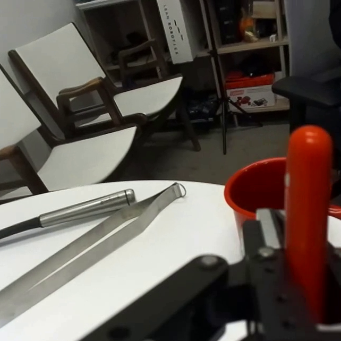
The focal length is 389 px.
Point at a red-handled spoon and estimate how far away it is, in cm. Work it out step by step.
Position in the image: (308, 207)
Endpoints: (285, 222), (327, 224)
Size in pixels = sqrt((327 - 285)^2 + (224 - 222)^2) = 42 px
Physical size ≈ 1.2 cm
Depth = focal length * physical size / size in pixels = 389 * 1.2 / 42 = 11.1 cm
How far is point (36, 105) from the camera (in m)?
1.911
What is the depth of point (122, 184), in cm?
57.6
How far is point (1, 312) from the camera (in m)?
0.389
